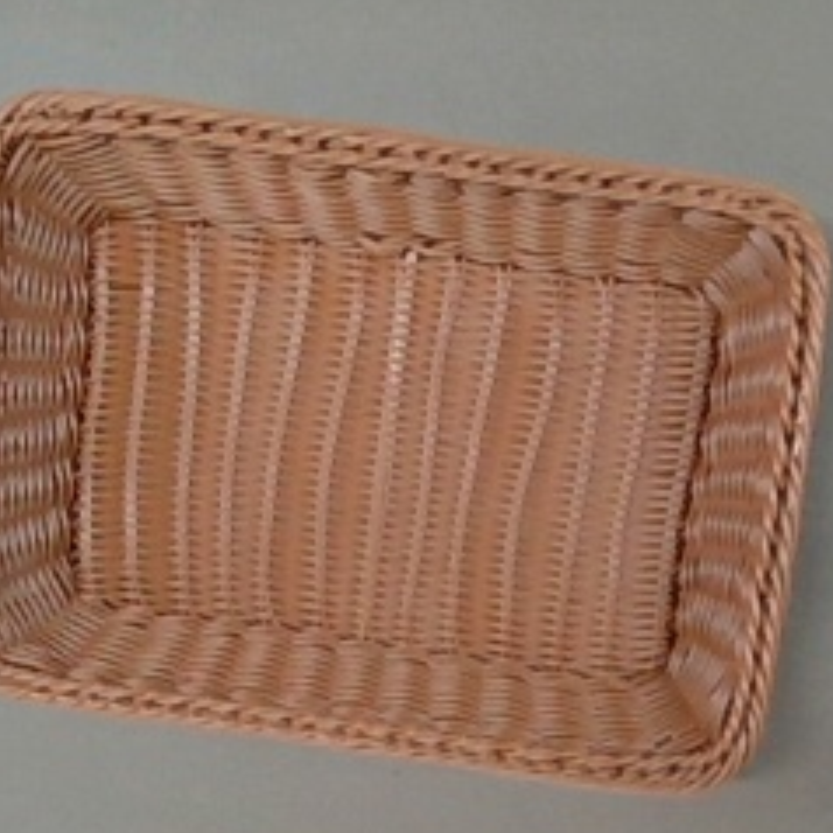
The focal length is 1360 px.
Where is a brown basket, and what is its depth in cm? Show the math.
Position in the image: (362, 439)
Edge pixels: (327, 741), (413, 138)
Span in the image = √((413 - 327)² + (741 - 138)²) = 609 px
Real span ≈ 24.4 cm
Distance from the camera = focal length · real span / span in the image = 1360 · 24.4 / 609 = 54.5 cm
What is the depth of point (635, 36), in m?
0.581
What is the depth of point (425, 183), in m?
0.545
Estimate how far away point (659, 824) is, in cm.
62.1
